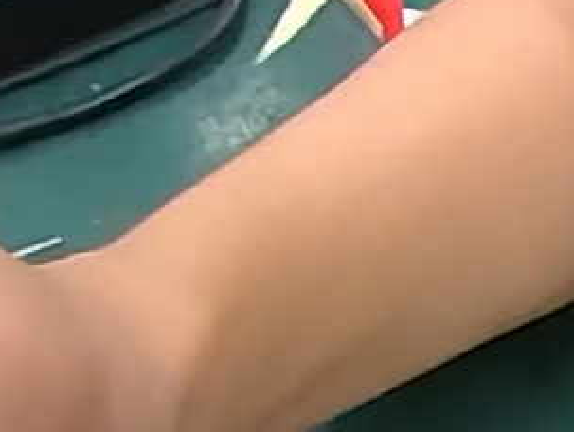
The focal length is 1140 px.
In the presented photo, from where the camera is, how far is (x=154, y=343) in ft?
0.604

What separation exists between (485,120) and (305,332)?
8.4 cm

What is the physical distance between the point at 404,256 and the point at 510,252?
0.130 ft

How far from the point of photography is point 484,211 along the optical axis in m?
0.260

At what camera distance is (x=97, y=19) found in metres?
0.416

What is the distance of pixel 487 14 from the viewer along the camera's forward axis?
294 millimetres

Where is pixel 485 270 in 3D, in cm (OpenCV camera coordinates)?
(4.6, 1.2, 26.1)

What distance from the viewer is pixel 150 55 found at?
41.5cm

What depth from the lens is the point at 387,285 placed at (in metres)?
0.233

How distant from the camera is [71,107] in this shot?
15.19 inches

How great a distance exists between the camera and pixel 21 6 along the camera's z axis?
15.57 inches

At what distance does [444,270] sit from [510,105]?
0.165ft

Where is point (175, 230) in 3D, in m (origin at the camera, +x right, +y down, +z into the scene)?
(-0.020, 0.003, 0.210)

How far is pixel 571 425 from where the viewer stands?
291mm

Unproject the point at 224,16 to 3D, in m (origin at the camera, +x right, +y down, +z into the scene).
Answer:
(-0.023, -0.074, 0.427)
